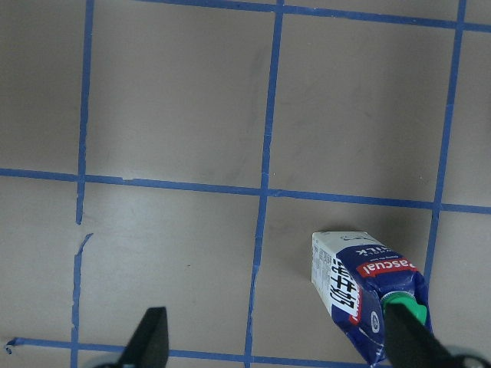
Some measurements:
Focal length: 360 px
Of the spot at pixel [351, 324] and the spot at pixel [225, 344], the spot at pixel [225, 344] is lower.
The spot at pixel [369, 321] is 17.3 centimetres above the table.
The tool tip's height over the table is 32.5 centimetres.
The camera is 47.8 centimetres above the table.
